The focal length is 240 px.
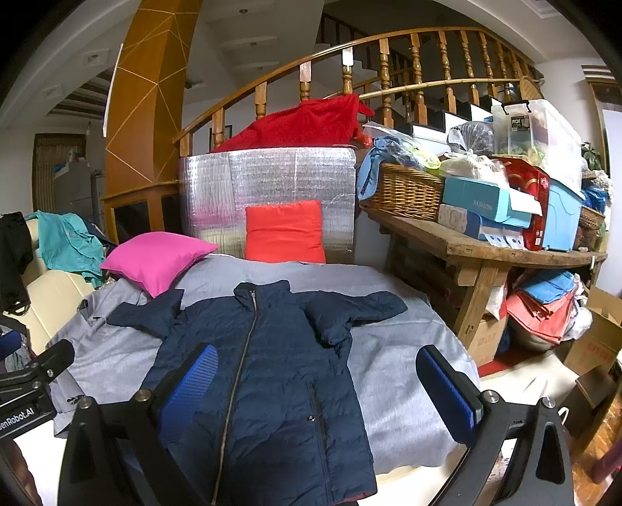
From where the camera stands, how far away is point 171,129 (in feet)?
3.348

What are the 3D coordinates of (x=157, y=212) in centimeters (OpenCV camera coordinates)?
(-82.3, -32.3, 102.9)

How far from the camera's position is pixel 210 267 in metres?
0.931

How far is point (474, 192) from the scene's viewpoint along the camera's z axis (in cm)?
63.6

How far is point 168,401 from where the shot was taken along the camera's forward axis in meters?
0.066

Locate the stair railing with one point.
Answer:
(350, 51)

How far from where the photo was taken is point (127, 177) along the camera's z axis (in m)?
0.907

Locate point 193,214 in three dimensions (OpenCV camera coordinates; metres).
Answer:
(-0.702, -0.349, 1.234)

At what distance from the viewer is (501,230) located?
60.5 centimetres

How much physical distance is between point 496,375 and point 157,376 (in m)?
1.335

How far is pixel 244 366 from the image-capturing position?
0.475m

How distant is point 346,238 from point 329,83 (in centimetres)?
339.6

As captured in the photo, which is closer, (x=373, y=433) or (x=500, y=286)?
(x=373, y=433)

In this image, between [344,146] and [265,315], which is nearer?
[265,315]

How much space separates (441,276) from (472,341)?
1.060 feet

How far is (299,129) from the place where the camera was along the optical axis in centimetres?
111.4

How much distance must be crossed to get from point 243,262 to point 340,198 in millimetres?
621
